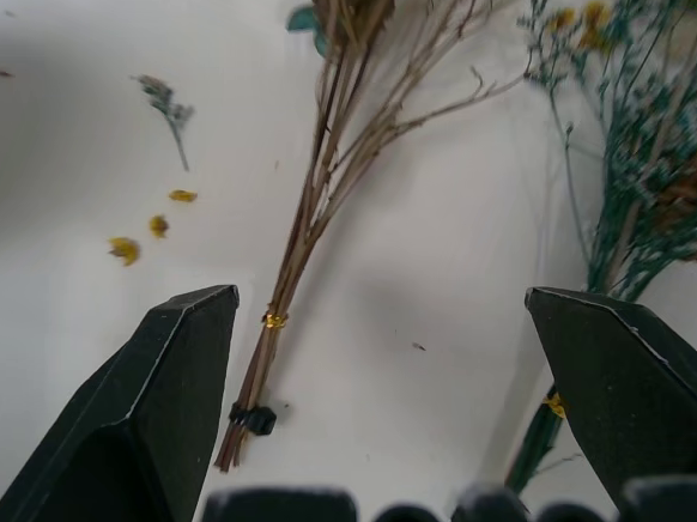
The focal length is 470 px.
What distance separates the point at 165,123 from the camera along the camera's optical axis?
18.5 centimetres

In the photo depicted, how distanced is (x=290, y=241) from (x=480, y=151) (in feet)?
0.286

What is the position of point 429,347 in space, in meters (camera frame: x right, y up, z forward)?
(0.032, -0.034, 0.185)

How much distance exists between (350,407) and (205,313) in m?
0.110

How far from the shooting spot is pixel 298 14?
0.189 m

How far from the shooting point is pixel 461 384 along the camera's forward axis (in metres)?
0.185

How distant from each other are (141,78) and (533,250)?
17.3 centimetres

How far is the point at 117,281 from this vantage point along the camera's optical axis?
177 mm

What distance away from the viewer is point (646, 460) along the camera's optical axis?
69mm

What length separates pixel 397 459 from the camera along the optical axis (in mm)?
180

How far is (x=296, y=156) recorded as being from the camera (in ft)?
0.616

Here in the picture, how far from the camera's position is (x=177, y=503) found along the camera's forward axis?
0.067 meters

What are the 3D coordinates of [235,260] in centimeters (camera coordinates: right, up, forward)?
(-4.4, 0.0, 18.2)

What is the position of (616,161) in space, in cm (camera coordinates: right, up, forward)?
(10.6, 4.0, 18.5)

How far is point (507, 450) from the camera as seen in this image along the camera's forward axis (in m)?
0.184

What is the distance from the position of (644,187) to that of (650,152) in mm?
14

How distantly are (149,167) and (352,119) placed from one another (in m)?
0.083

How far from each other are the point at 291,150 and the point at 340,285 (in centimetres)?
5.7
